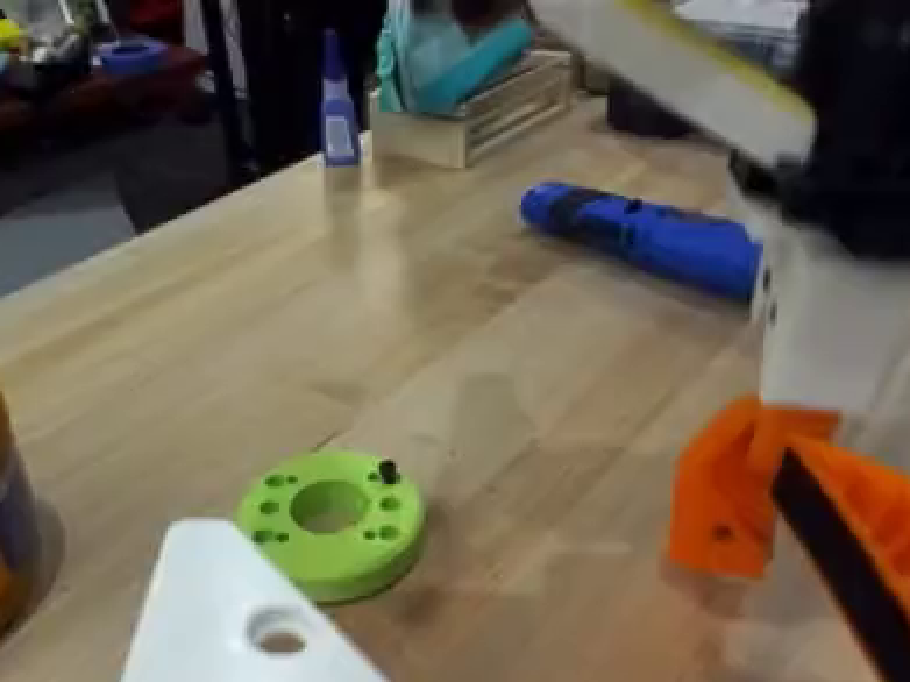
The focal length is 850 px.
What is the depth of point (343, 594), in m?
0.377
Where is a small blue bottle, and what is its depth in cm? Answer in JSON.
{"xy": [336, 112], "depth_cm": 77.3}
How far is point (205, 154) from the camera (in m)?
3.293
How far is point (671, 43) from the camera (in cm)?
24.0
